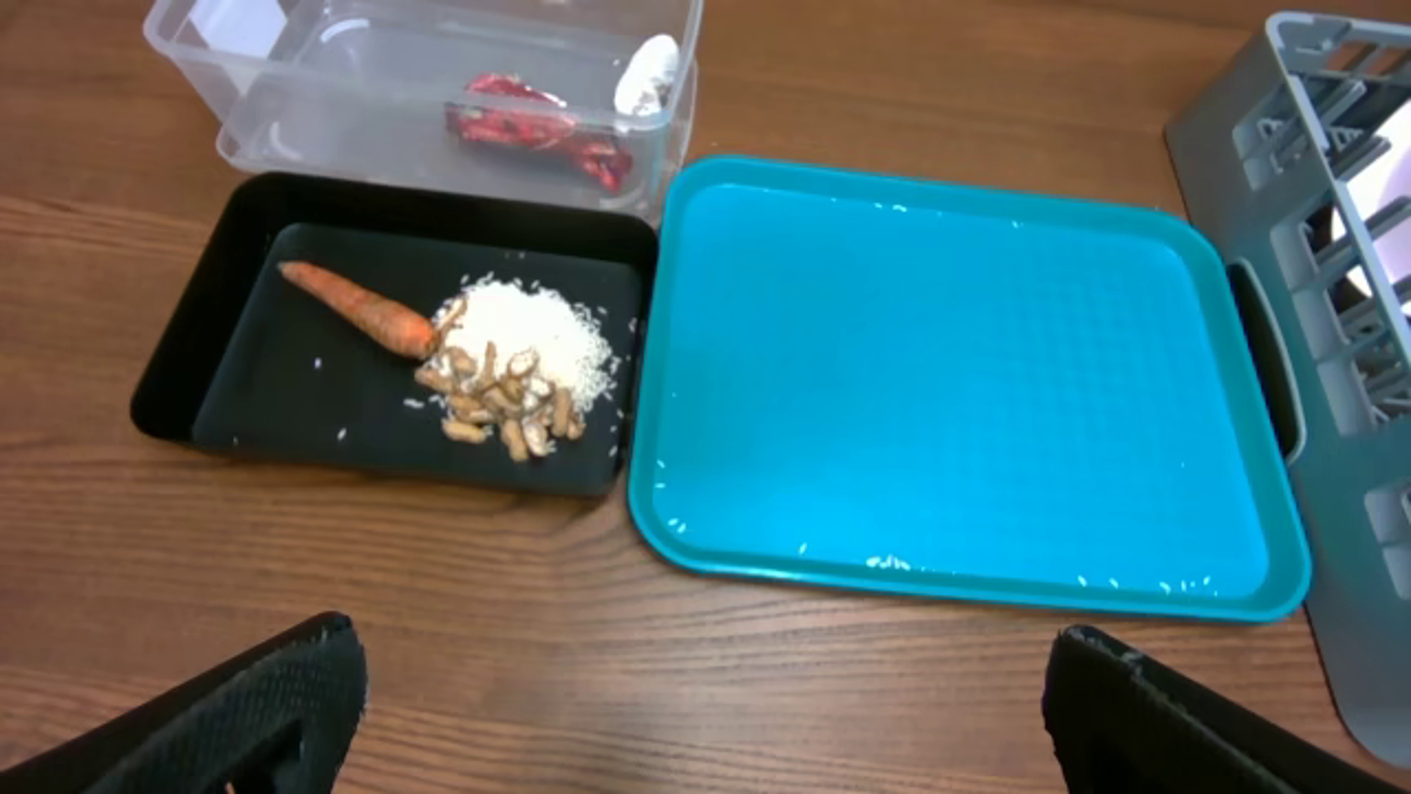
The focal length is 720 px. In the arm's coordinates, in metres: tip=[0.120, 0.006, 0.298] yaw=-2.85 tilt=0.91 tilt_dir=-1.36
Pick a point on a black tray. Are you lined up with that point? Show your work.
Black tray: pixel (272, 384)
Going straight down, the gripper lands at: (640, 721)
Gap right in the image ~ -0.230 m
Gap up in the image ~ 0.181 m
Image right, in the arm's axes = (cos(yaw), sin(yaw)) = (cos(-2.85), sin(-2.85)) = (-0.958, -0.287)
Image up, in the arm's axes = (-sin(yaw), cos(yaw)) = (0.287, -0.958)
Move = gap right * image right + gap up * image up = -0.230 * (-0.958, -0.287) + 0.181 * (0.287, -0.958) = (0.272, -0.107) m
Target = tip + move = (0.120, 0.006) + (0.272, -0.107) = (0.392, -0.101) m
Distance to move = sqrt(0.272**2 + (-0.107)**2) = 0.292 m
Lined up (within 0.02 m)? 0.292 >= 0.02, so no
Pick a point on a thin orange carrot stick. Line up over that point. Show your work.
Thin orange carrot stick: pixel (400, 329)
Going straight down, the gripper lands at: (640, 721)
Gap right in the image ~ -0.154 m
Gap up in the image ~ 0.210 m
Image right, in the arm's axes = (cos(yaw), sin(yaw)) = (cos(-2.85), sin(-2.85)) = (-0.958, -0.287)
Image up, in the arm's axes = (-sin(yaw), cos(yaw)) = (0.287, -0.958)
Move = gap right * image right + gap up * image up = -0.154 * (-0.958, -0.287) + 0.210 * (0.287, -0.958) = (0.208, -0.157) m
Target = tip + move = (0.120, 0.006) + (0.208, -0.157) = (0.328, -0.151) m
Distance to move = sqrt(0.208**2 + (-0.157)**2) = 0.261 m
Lined up to begin with (within 0.02 m)? 0.261 >= 0.02, so no
